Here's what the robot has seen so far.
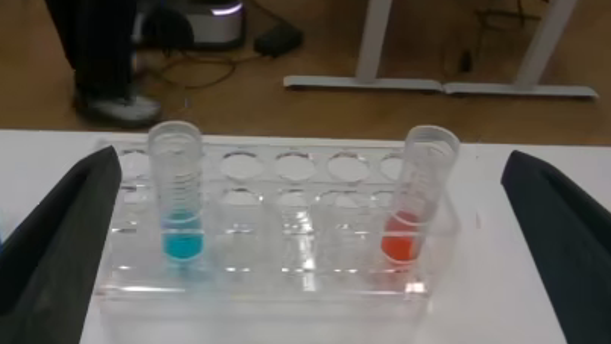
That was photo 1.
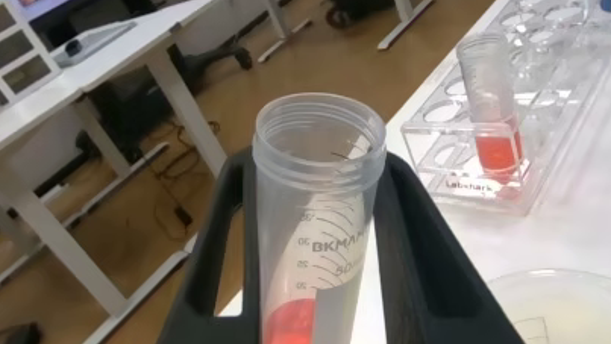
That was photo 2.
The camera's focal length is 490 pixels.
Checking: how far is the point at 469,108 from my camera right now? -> 0.34 meters
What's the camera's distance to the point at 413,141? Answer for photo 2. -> 0.46 meters
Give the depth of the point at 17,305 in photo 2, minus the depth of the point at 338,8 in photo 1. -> -0.40 meters
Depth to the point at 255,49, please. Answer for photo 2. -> 3.51 meters
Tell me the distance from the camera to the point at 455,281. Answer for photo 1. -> 0.36 meters
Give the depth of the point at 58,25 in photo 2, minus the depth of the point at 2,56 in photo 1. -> 0.86 meters
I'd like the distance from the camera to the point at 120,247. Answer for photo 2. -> 1.99 meters
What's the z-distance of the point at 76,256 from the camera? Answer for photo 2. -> 1.44 meters
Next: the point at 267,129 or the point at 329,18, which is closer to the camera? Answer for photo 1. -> The point at 267,129
